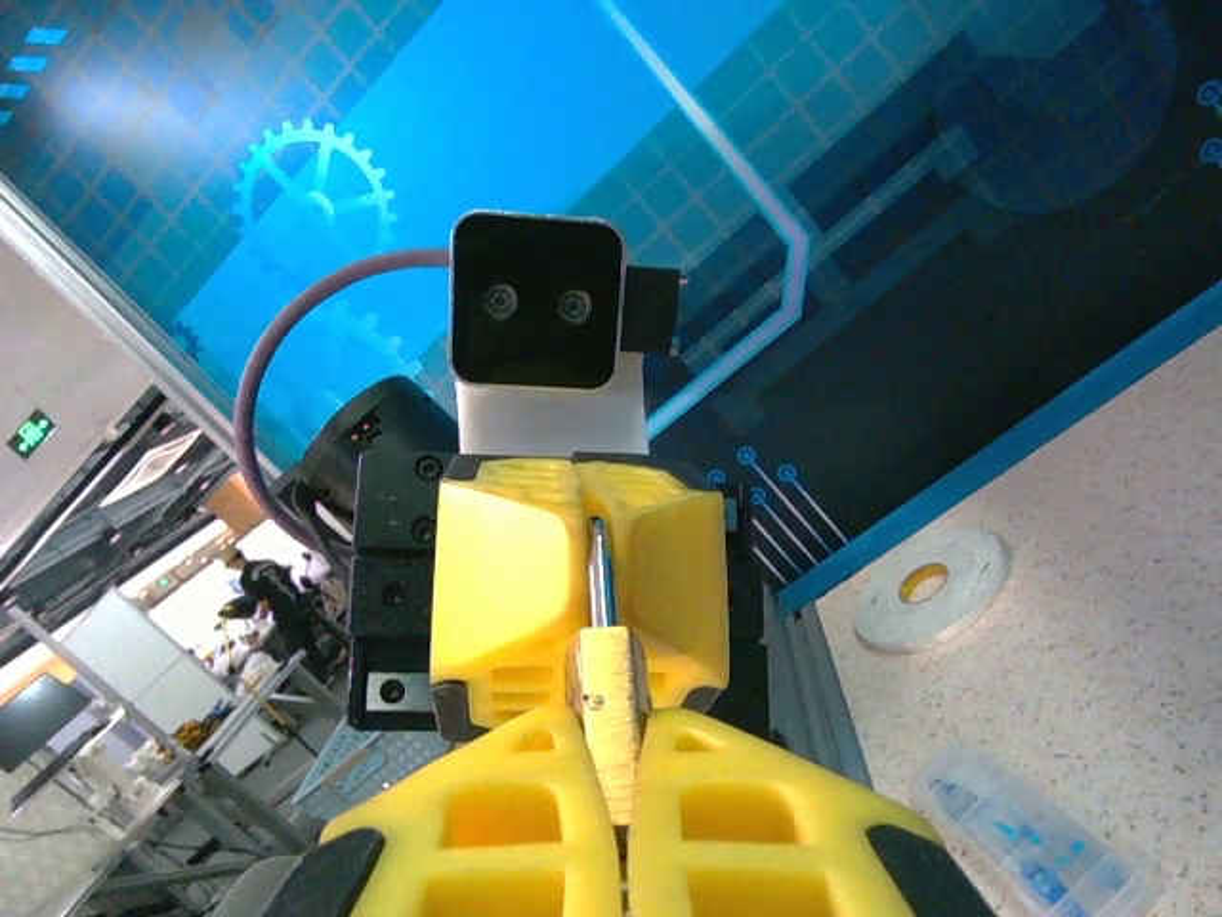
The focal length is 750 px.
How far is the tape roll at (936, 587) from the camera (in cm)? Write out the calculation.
Actual span ≈ 12.5 cm
Edges: (859, 637), (1002, 542)
Apparent span = √((1002 − 859)² + (637 − 542)²) = 172 px
Depth = focal length × actual span ÷ apparent span = 750 × 12.5 ÷ 172 = 54.5 cm
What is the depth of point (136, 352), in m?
0.708
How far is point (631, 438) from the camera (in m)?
0.194
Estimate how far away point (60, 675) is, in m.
3.492
